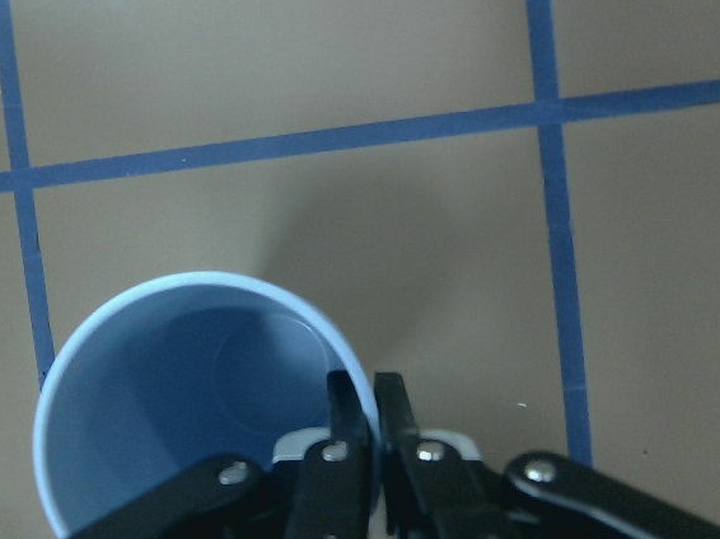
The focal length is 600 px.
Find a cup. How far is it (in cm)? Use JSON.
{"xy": [193, 366], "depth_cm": 22.3}
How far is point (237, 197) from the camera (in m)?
0.27
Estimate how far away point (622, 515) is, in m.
0.09
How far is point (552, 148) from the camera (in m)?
0.24
